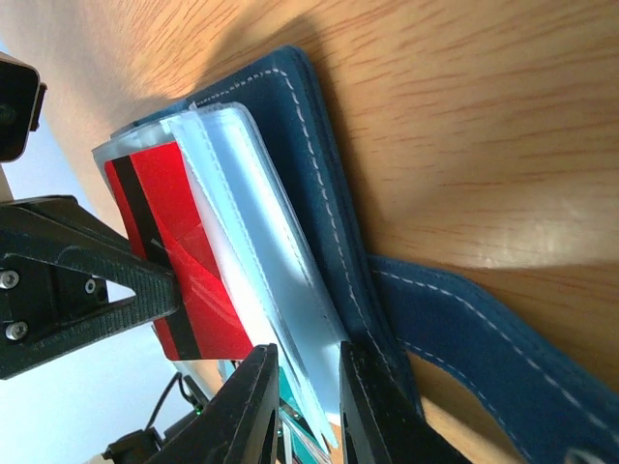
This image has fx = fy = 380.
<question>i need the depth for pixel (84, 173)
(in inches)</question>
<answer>About 18.8 inches</answer>
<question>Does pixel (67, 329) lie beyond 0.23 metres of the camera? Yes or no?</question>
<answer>No</answer>
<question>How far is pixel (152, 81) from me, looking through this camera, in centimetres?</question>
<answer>About 13.2 centimetres</answer>
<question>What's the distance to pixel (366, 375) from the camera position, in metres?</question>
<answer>About 0.073 metres</answer>
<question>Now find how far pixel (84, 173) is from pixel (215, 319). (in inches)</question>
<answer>About 16.9 inches</answer>
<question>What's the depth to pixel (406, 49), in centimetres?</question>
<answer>About 5.0 centimetres</answer>
